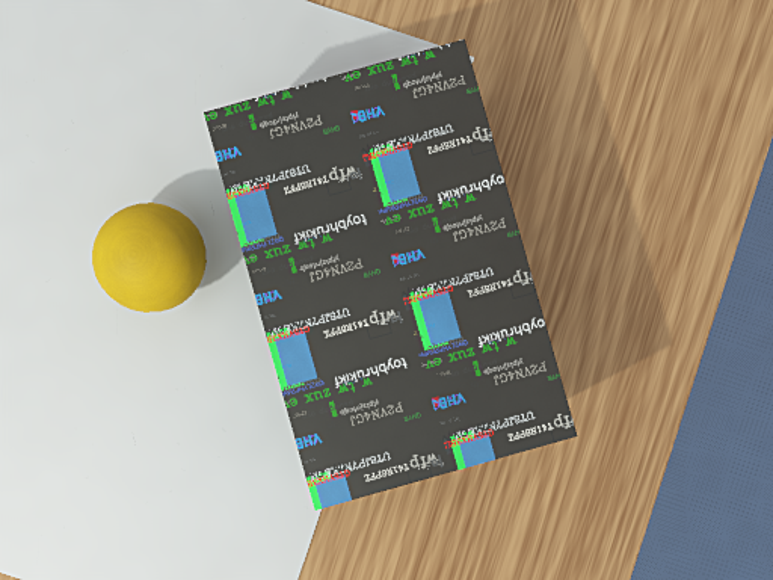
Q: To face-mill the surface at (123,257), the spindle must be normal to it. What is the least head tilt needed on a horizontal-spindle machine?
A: 79 deg
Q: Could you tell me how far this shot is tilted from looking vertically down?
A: 1 deg
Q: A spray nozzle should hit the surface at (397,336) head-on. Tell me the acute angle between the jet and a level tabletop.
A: 90 deg
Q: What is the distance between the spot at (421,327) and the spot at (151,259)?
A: 176 millimetres
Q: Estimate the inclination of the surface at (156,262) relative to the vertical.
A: 67 deg
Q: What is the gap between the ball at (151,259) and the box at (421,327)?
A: 34 millimetres
